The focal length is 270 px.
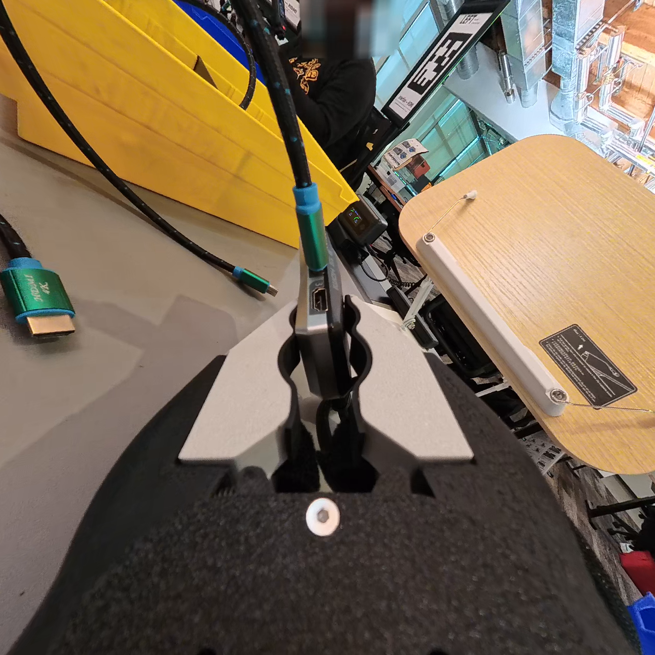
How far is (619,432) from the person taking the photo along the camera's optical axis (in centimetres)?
22.7

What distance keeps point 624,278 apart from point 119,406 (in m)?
0.419

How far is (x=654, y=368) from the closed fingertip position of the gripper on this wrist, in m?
0.300

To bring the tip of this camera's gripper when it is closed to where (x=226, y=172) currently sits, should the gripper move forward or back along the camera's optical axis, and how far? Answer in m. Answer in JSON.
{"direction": "forward", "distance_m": 0.098}

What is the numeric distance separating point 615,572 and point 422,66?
4.210 metres

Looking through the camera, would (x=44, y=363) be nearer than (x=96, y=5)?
Yes

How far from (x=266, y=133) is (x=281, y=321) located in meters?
0.202

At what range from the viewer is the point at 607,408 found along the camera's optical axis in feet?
0.769

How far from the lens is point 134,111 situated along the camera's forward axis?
0.622ft

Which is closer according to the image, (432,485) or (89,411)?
(432,485)

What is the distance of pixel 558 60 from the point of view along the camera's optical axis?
323.1cm

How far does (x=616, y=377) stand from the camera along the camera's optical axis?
0.241 m

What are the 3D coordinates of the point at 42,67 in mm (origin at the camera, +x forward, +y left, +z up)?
(158, 164, 149)

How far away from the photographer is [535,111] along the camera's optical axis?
4.335 meters

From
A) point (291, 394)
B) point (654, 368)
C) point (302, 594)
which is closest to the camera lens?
point (302, 594)

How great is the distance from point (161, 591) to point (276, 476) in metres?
0.129

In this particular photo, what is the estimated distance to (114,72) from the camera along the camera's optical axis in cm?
16.9

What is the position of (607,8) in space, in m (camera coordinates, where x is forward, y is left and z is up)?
(2.945, -2.999, 3.423)

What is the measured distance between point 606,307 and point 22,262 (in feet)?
1.406

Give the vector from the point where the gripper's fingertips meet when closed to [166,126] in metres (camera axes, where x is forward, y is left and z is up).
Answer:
(0.052, 0.118, 0.134)

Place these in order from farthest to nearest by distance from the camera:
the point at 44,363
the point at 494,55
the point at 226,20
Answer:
the point at 494,55 > the point at 226,20 > the point at 44,363

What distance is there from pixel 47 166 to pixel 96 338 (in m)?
0.141

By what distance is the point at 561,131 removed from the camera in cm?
411.1

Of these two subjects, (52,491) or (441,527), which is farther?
(52,491)

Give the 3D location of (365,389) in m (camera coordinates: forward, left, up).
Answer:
(0.081, -0.011, -0.018)

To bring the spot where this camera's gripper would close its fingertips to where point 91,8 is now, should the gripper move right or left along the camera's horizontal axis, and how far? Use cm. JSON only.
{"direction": "left", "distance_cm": 12.4}

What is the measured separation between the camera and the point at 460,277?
0.278 meters
